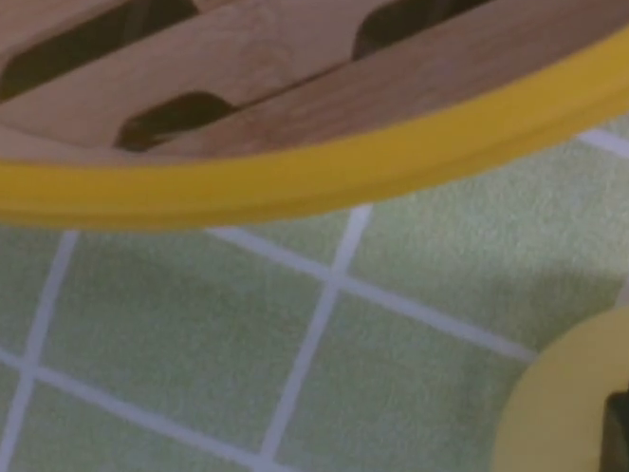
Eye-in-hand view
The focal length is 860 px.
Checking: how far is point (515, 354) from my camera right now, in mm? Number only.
153
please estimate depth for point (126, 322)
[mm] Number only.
168
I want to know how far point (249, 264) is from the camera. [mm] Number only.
161
